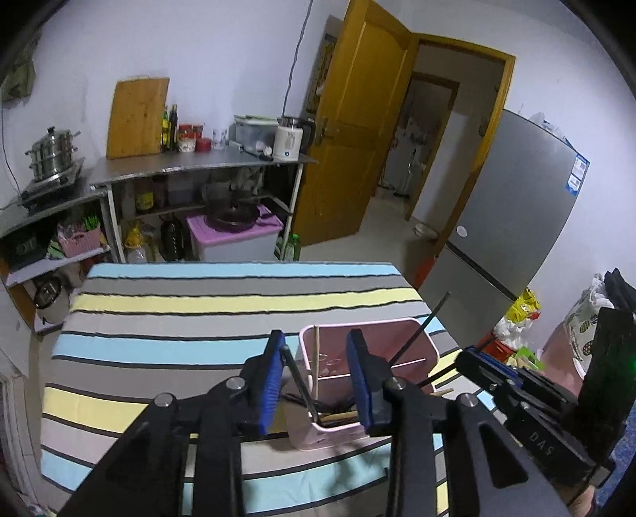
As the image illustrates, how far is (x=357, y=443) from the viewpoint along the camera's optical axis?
25.9cm

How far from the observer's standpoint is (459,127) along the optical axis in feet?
6.83

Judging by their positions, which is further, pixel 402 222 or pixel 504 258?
pixel 402 222

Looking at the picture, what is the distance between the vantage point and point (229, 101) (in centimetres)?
113.5

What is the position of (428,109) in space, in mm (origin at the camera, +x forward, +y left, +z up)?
(2674, -1646, 2363)

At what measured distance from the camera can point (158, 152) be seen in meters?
0.99

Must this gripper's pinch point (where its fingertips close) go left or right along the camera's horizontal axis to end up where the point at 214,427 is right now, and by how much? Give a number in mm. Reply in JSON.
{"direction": "left", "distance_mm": 29}

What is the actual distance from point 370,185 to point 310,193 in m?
0.69

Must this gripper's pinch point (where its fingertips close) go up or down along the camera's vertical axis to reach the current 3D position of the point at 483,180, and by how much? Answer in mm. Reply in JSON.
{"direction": "up", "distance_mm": 463}

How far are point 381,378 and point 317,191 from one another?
5.404 feet

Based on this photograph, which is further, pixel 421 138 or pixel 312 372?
pixel 421 138

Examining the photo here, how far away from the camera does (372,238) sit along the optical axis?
2322 mm

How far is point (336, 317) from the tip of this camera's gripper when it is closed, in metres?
0.31

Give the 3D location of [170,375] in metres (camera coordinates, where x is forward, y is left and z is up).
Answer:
(0.268, 0.193, -0.137)

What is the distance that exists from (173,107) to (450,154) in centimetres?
278.2

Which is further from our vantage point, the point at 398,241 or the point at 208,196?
the point at 398,241

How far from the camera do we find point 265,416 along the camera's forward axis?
0.07 meters

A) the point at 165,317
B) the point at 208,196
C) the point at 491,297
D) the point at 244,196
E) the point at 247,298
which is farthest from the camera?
the point at 244,196

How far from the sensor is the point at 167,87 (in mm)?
819

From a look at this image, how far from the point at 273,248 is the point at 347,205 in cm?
78.9

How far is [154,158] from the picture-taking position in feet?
2.96

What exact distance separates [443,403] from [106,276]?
56.2 centimetres

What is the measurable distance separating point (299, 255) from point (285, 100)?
43.43 inches

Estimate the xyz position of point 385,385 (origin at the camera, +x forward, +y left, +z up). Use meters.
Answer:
(0.078, -0.025, -0.040)

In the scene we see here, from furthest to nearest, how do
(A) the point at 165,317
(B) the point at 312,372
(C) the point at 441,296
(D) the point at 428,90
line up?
1. (D) the point at 428,90
2. (C) the point at 441,296
3. (A) the point at 165,317
4. (B) the point at 312,372

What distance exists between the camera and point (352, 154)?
1.61m

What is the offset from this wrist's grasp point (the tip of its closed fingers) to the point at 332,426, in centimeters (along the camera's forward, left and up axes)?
(7.6, -1.8, -11.5)
